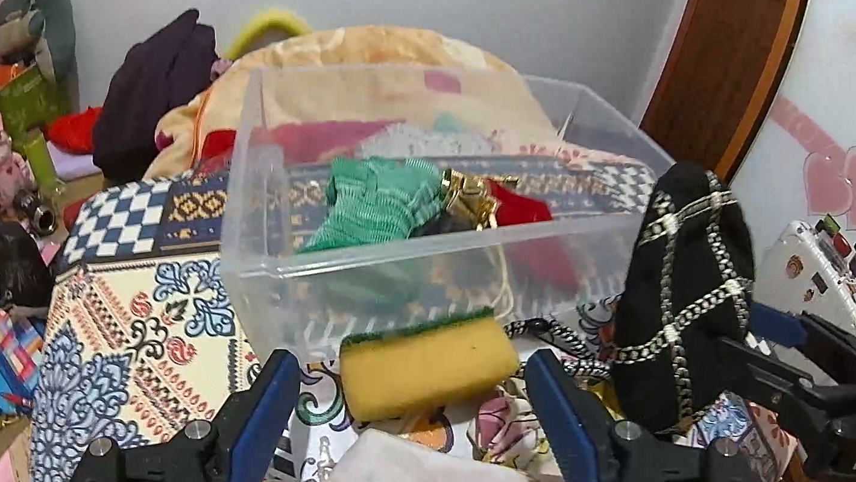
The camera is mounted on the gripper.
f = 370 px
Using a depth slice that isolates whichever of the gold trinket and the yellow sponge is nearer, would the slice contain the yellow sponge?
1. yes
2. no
1. yes
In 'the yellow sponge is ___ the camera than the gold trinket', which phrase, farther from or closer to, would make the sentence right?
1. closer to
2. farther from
1. closer to
